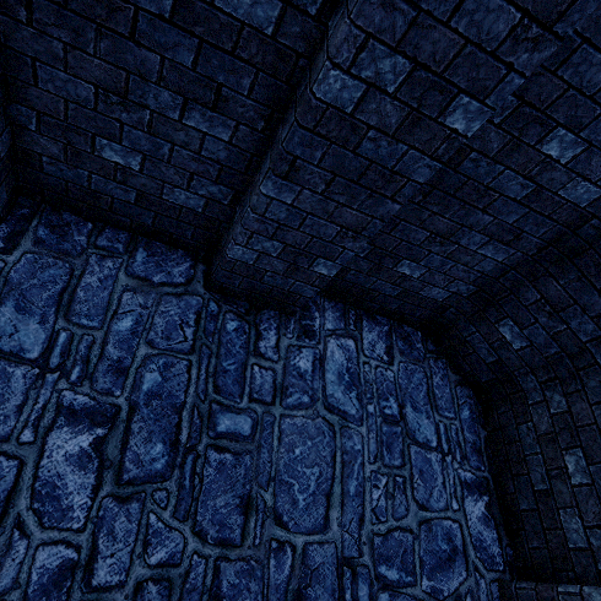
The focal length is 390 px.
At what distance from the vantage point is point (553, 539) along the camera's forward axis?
3.68 meters

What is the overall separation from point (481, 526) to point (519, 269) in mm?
2568

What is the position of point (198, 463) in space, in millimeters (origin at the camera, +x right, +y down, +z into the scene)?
(-809, 1278, 2916)

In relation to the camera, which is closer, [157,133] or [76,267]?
[157,133]

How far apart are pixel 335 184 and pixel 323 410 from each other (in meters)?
2.07

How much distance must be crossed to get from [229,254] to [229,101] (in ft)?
3.78

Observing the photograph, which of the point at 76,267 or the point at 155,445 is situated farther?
the point at 76,267

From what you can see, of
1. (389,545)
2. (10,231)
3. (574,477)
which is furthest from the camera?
(574,477)

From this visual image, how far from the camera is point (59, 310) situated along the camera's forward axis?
300cm

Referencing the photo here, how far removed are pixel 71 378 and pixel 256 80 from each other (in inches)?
96.7

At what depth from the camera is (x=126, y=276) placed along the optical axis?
3443 millimetres

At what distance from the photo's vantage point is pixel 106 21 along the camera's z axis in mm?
2318

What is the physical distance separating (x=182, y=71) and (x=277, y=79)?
1.99 ft

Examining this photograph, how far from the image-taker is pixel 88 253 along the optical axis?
3.38 metres

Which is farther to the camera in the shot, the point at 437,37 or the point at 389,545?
the point at 389,545

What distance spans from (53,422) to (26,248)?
1.51 meters

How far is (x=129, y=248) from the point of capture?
3.60 meters

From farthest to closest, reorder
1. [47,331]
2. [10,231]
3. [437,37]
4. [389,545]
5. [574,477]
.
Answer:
[574,477]
[389,545]
[10,231]
[47,331]
[437,37]

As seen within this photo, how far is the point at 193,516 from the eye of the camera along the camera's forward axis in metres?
2.70

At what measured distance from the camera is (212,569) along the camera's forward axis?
259 cm

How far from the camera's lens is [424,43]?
2100mm

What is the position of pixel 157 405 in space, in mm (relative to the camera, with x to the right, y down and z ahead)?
(-1151, 846, 2991)

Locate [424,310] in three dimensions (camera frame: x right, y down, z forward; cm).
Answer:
(141, 14, 468)
